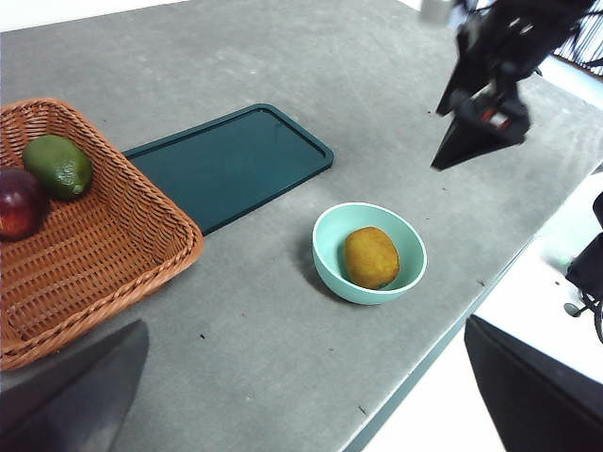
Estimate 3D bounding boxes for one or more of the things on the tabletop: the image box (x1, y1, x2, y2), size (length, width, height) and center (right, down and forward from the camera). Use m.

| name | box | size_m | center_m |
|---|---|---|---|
| mint green bowl | [313, 202, 427, 305] | [0.119, 0.111, 0.048] | [0.068, 0.036, 0.464] |

